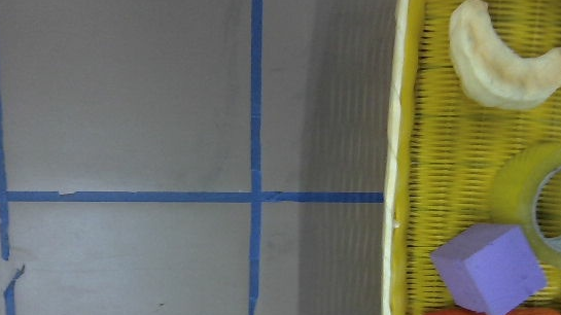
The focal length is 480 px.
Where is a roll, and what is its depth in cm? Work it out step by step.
Location: (518, 185)
Opposite edges: (541, 144), (541, 260)
Span in pixels = 260 - 144 = 116 px
Real span ~ 10.5 cm
Depth = focal length * real span / span in pixels = 480 * 10.5 / 116 = 43.4 cm
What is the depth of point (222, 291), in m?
0.476
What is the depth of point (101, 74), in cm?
44.1
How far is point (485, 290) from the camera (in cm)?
40.2
